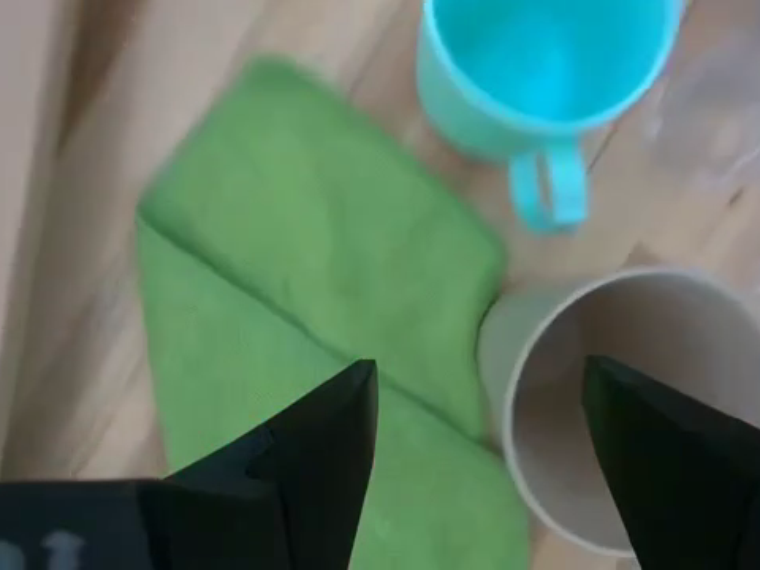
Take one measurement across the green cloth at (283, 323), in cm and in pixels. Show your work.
Real size ≈ 16.4 cm
Opposite edges: (147, 336), (489, 305)
Apparent size = √((489 - 147)² + (336 - 305)²) = 343 px
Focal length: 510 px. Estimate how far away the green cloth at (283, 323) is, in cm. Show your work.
Depth = focal length × real size / apparent size = 510 × 16.4 / 343 = 24.4 cm
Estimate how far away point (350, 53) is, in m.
0.247
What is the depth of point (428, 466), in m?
0.258
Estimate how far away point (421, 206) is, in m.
0.248
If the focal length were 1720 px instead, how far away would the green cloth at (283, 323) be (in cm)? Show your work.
Depth = focal length × real size / apparent size = 1720 × 16.4 / 343 = 82.2 cm
